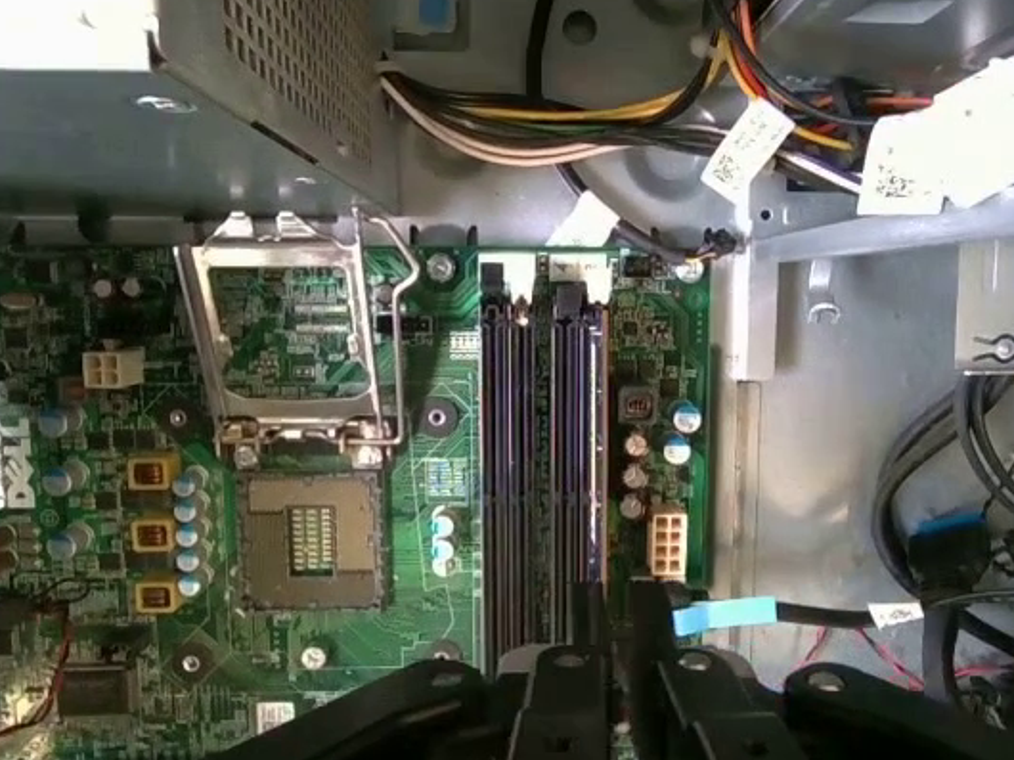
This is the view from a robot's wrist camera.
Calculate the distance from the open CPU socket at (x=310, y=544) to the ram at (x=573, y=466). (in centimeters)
8.1

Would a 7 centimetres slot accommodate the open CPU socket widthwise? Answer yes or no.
yes

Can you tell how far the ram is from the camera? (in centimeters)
21.9

